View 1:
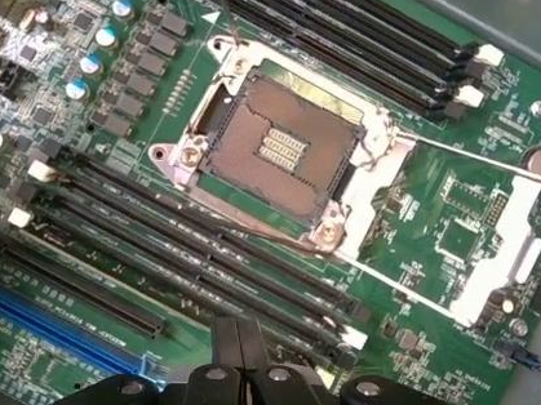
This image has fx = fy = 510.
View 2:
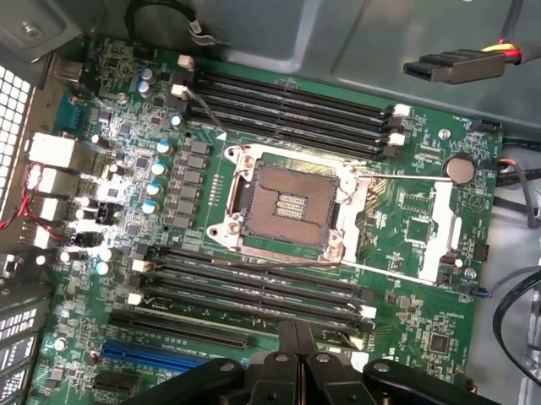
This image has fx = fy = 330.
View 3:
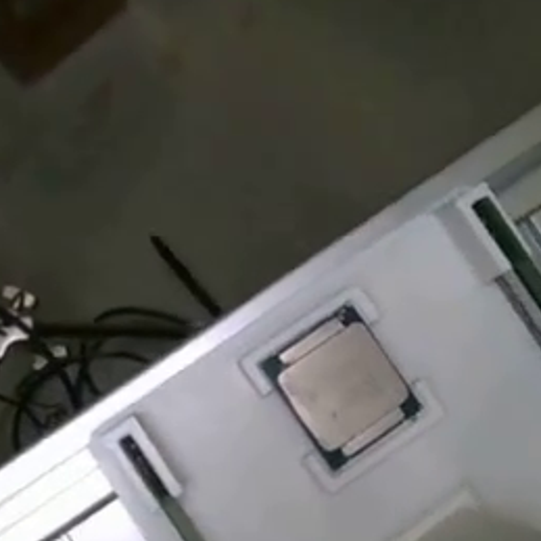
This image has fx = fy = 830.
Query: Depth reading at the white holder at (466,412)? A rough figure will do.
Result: 34 cm.
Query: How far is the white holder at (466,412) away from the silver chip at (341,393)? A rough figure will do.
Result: 6 cm.
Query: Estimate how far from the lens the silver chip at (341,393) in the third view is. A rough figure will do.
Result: 33 cm.
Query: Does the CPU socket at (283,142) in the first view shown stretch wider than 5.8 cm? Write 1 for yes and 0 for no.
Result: 1
